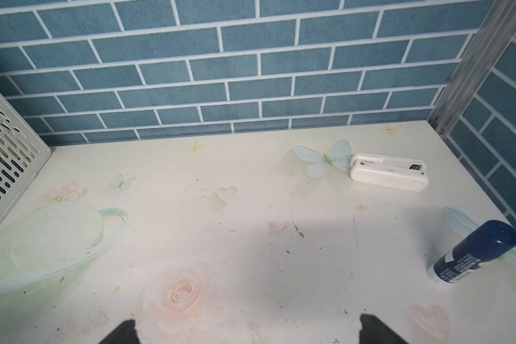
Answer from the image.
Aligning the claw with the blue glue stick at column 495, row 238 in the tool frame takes 22.3 cm right and 3.1 cm down.
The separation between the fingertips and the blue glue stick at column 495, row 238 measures 24.8 cm.
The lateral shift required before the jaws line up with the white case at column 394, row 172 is 22.7 cm right.
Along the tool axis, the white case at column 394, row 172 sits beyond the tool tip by 26.1 cm.
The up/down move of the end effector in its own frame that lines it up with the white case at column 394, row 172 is 3.3 cm down.
